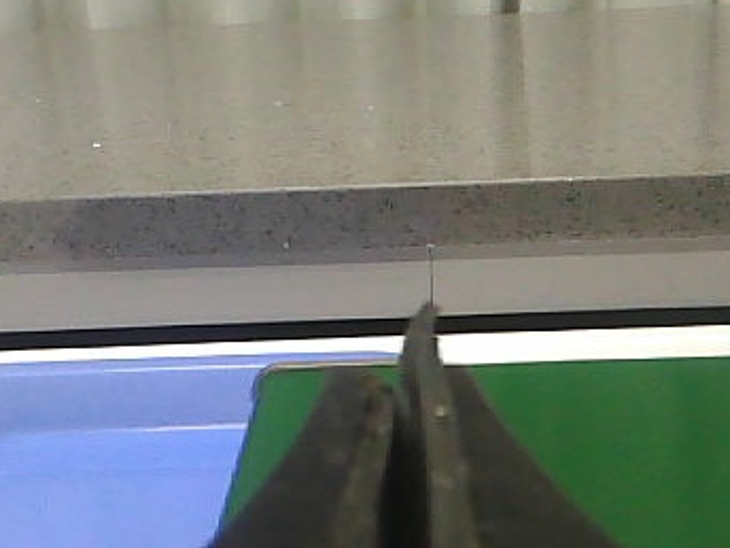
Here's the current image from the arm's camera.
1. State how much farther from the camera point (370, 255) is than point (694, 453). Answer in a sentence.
The depth offset of point (370, 255) relative to point (694, 453) is 9.5 in.
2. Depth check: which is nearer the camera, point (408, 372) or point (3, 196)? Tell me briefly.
Depth-wise, of point (408, 372) and point (3, 196), the nearer is point (408, 372).
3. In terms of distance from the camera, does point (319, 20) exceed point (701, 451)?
Yes.
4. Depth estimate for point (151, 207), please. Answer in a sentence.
In this image, the depth of point (151, 207) is roughly 24.1 in.
